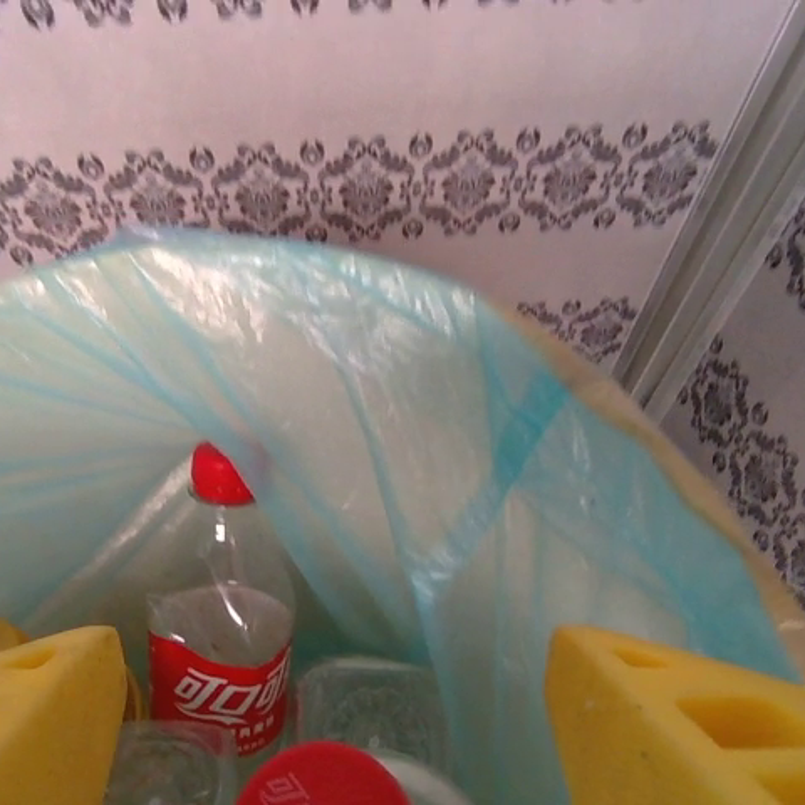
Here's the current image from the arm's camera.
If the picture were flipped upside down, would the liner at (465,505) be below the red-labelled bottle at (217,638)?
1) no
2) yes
2
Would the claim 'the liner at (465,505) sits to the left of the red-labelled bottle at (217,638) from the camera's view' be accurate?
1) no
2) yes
1
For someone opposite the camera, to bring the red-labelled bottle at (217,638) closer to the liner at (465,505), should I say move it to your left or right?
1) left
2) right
1
